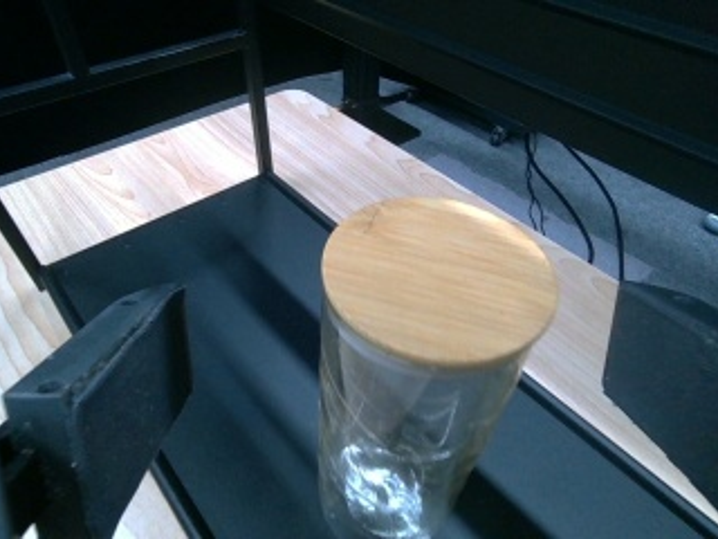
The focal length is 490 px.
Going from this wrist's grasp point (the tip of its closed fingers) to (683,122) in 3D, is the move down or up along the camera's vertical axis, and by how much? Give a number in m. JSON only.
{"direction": "up", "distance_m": 0.058}

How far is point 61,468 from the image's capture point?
60mm

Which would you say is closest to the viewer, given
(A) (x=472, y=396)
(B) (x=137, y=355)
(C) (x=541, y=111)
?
(B) (x=137, y=355)

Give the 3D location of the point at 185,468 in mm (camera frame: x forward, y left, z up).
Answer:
(251, 91, -104)

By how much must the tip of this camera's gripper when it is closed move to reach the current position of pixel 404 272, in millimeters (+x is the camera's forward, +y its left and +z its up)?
(25, -6, 8)

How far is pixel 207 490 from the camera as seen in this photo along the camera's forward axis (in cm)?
24.3

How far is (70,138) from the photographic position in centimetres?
131.8

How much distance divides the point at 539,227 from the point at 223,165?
45.36 inches

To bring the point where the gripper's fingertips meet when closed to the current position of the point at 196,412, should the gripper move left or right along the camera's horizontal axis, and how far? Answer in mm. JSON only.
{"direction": "left", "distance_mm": 99}

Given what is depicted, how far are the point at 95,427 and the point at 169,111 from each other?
158.1 centimetres

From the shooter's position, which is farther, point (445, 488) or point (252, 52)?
point (252, 52)

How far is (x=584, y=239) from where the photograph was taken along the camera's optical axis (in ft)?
4.55

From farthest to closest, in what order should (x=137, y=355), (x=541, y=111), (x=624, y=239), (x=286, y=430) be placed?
(x=624, y=239) → (x=286, y=430) → (x=541, y=111) → (x=137, y=355)

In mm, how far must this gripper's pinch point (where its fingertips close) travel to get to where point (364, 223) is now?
46

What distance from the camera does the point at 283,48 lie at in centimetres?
158.3

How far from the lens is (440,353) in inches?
4.70

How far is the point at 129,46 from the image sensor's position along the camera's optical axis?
122.0cm

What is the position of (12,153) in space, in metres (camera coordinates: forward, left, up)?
(1.254, 0.914, 0.305)

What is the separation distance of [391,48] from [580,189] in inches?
58.16

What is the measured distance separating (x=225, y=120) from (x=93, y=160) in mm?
142

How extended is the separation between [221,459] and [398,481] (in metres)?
0.13

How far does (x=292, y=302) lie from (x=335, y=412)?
0.582 feet

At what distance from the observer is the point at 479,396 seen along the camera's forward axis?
0.432ft

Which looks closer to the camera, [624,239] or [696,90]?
[696,90]

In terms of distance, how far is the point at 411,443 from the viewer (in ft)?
0.49

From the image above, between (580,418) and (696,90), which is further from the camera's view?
(580,418)

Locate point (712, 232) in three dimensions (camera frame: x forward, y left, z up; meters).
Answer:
(1.411, -1.014, 0.106)
